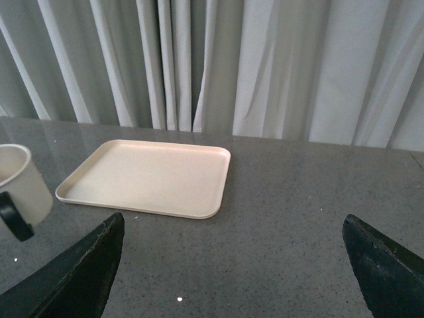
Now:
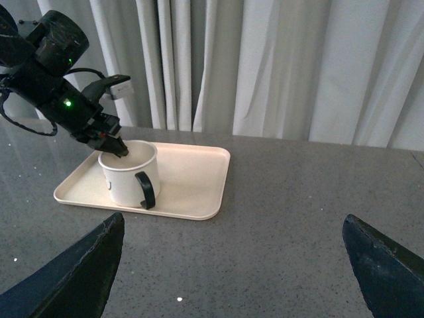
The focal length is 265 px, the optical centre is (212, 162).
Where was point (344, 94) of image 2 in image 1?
[343, 94]
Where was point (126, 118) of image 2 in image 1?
[126, 118]
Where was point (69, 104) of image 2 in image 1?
moved
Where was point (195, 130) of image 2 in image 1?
[195, 131]
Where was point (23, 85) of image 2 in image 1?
moved
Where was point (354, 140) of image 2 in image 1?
[354, 141]
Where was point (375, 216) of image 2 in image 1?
[374, 216]
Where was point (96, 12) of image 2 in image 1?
[96, 12]
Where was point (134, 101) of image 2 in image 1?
[134, 101]
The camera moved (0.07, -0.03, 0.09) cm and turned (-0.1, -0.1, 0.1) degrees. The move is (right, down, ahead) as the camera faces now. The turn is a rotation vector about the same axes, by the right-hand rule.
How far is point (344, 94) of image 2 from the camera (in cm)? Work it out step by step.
Same point in image 1: (343, 94)
Lens distortion: small
Without the rotation = (343, 94) rotated by (0.1, 0.1, -0.1) degrees = (344, 93)
Parallax in y = 93 - 94 = -1 px, too small to triangulate
Depth ≈ 56.1 cm
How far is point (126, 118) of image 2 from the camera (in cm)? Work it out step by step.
Same point in image 1: (126, 118)
Lens distortion: small
Without the rotation = (126, 118) rotated by (0.1, 0.1, -0.1) degrees = (126, 118)
Parallax in x = 126 - 126 = 0 px, too small to triangulate
Depth ≈ 73.0 cm
